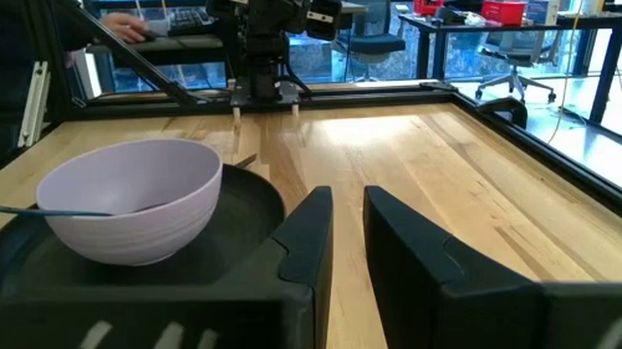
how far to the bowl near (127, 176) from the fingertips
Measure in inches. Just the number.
13.9
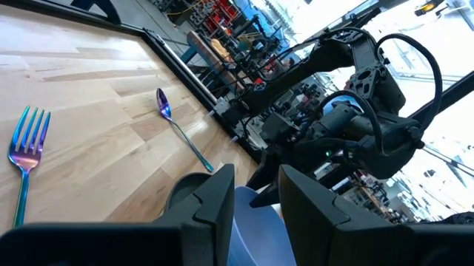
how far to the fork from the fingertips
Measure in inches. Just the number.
9.5
